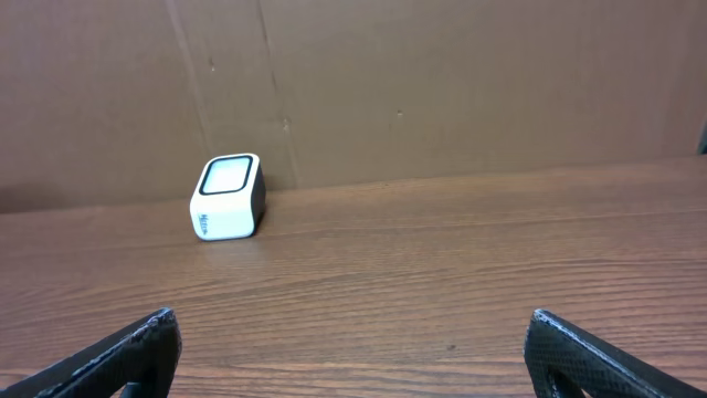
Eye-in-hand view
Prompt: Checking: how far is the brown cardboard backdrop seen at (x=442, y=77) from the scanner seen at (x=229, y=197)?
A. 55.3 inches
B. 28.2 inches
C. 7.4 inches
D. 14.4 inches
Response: D.

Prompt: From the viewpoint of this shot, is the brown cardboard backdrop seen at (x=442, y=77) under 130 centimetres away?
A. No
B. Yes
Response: B.

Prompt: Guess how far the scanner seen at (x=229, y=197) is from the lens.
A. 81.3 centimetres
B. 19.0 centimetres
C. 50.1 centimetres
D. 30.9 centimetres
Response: C.

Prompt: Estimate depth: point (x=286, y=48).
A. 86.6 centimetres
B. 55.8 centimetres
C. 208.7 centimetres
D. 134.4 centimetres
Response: B.

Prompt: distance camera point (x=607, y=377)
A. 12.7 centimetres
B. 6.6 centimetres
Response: B.

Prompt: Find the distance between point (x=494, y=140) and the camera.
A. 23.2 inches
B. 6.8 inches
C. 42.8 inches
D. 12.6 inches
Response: A.

